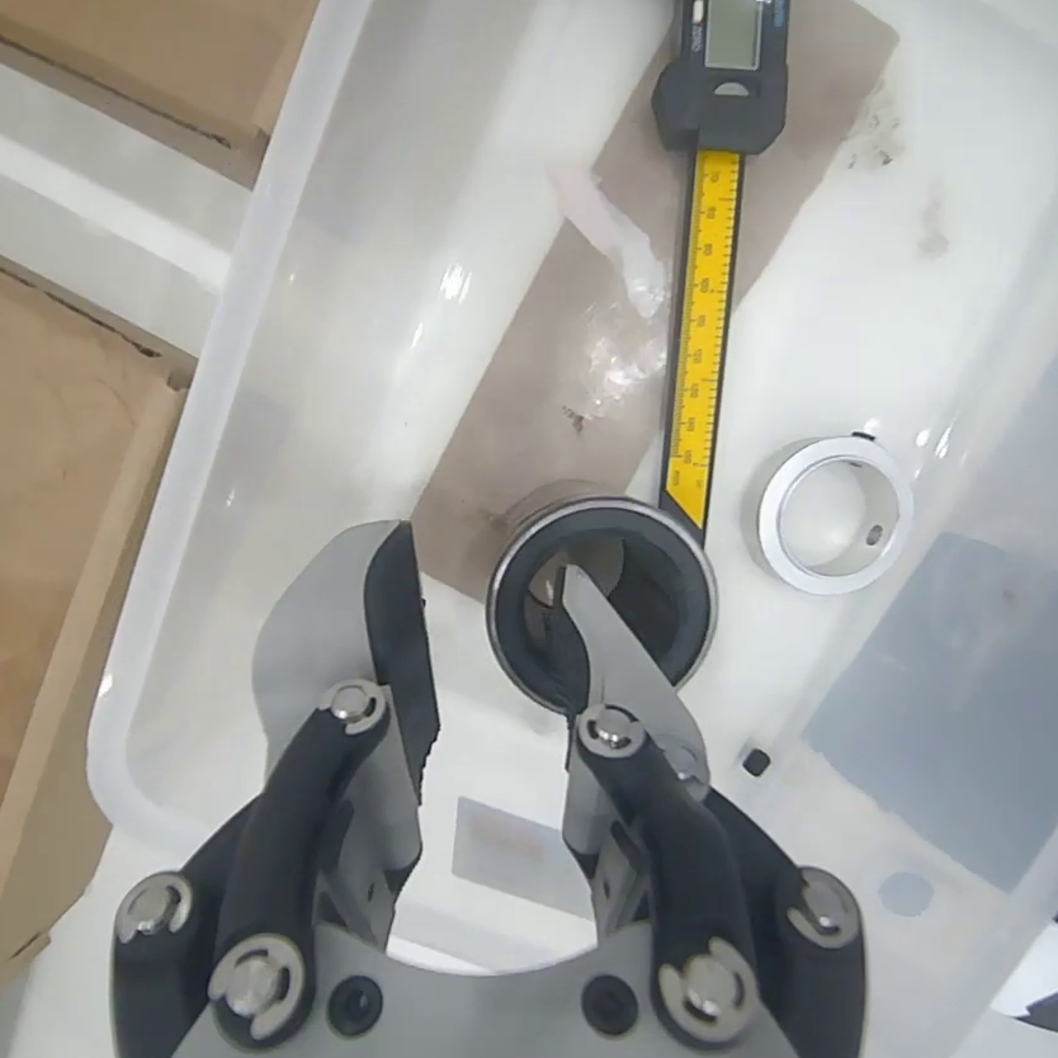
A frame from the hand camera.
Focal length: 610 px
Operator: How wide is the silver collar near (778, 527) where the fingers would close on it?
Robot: Best guess: 0.049 m.
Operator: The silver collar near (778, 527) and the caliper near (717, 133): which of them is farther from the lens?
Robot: The silver collar is the more distant one.
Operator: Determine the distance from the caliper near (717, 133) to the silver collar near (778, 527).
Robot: Close to 0.114 m.
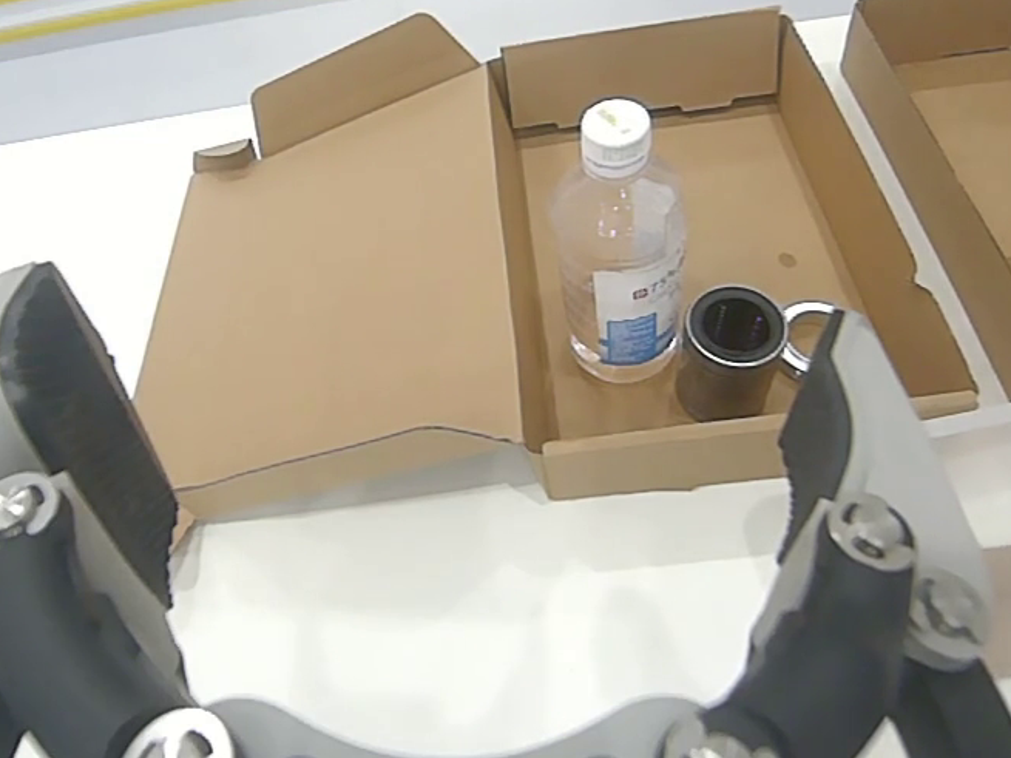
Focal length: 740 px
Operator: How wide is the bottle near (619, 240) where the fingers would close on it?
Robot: Best guess: 0.061 m.
